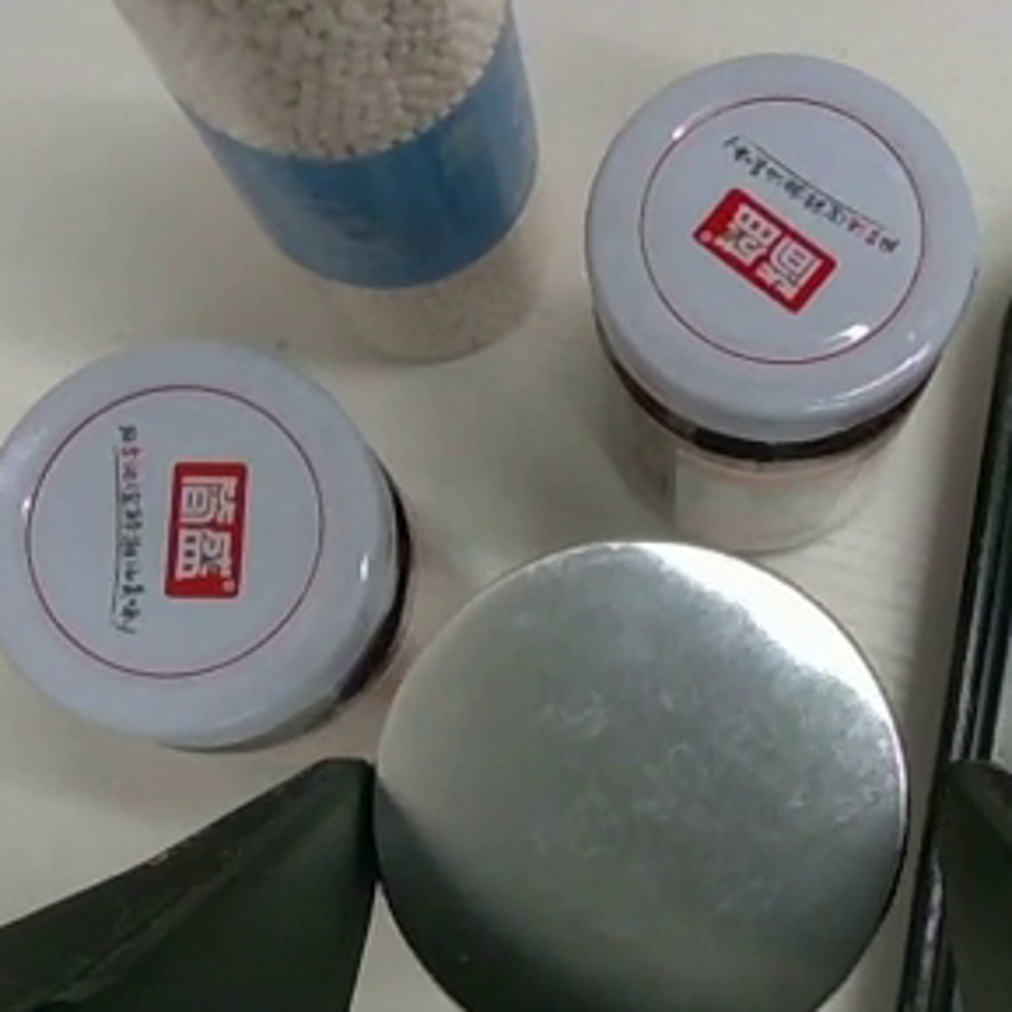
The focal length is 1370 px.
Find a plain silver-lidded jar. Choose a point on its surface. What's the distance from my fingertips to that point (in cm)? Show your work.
Where the fingertips would meet: at (655, 795), depth ~ 14.9 cm
Plain silver-lidded jar: at (642, 803), depth ~ 14.6 cm
Forward = object depth - fingertip depth = 14.6 - 14.9 = -0.3 cm
Right of the fingertips ~ -0.1 cm
Down from the fingertips ~ 0.1 cm
Distance = sqrt(forward**2 + right**2 + down**2) = sqrt((-0.3)**2 + (-0.1)**2 + 0.1**2) = 0.3 cm
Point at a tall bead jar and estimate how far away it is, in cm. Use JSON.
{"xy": [288, 29], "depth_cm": 18.4}
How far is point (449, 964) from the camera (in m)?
0.142
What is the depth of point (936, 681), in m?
0.297
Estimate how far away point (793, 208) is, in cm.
21.2
